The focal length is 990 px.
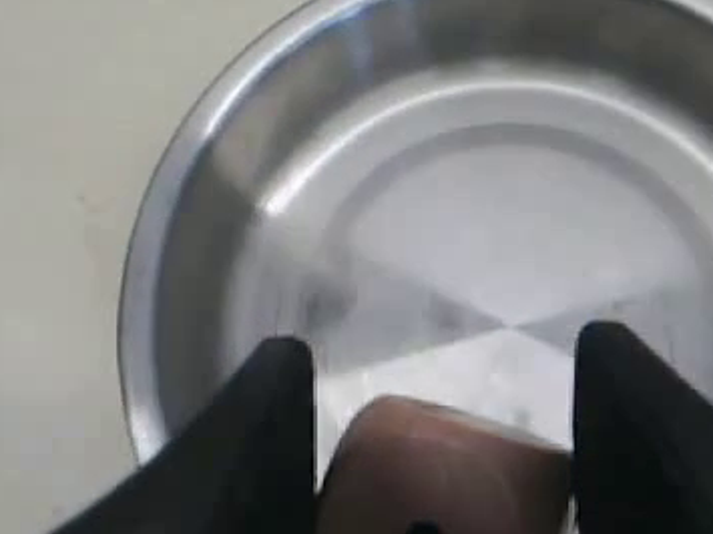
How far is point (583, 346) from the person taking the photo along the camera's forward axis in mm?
112

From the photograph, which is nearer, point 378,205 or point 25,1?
point 378,205

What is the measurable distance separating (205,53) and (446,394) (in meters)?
0.126

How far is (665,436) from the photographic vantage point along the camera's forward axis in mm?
88

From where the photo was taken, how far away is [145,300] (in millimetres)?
234

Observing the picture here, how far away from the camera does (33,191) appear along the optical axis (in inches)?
11.58

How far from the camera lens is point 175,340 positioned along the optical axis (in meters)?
0.241

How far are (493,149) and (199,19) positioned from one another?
10.1 centimetres

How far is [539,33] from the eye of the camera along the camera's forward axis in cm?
26.9

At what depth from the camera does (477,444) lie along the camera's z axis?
11.2 cm

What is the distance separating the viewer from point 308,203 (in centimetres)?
27.9

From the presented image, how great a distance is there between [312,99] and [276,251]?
0.142 feet

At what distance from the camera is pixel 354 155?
0.282 metres

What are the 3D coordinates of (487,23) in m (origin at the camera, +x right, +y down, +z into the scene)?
(0.036, -0.068, 0.268)

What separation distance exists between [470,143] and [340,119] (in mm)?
38

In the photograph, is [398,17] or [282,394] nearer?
[282,394]

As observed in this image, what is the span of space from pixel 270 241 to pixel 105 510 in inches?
7.70

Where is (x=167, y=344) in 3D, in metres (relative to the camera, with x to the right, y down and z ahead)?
(-0.044, 0.018, 0.238)

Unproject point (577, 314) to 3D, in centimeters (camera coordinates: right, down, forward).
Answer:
(6.0, 1.3, 26.7)

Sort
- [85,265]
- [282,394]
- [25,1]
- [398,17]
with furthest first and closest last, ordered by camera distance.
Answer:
[25,1] → [85,265] → [398,17] → [282,394]

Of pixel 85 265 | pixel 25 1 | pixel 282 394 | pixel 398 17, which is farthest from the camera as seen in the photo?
pixel 25 1

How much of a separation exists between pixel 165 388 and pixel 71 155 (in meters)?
0.097
